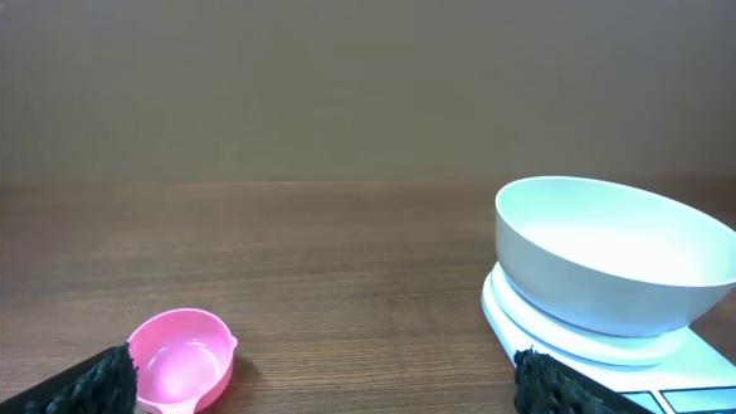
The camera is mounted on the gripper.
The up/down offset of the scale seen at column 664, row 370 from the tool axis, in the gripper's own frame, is 142 mm down.
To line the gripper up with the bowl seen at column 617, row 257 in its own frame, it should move 252 mm to the right and 110 mm down.
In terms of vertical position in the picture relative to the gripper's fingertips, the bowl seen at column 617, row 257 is further up.
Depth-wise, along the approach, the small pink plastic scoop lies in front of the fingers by 165 mm.
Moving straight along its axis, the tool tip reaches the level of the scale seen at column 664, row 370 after 140 mm.
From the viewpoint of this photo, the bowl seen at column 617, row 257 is 361 mm away.
